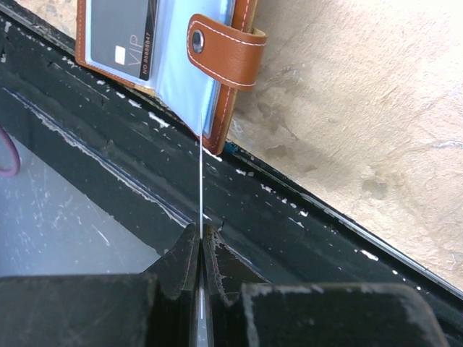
(1) If the black card at pixel (122, 39) were nudged toward the picture's centre line, which way would it travel, left or right?
Solution: right
(2) If someone wants the gripper to back off from the black card at pixel (122, 39), which way, left or right, should they move it in the camera's view?
Solution: right
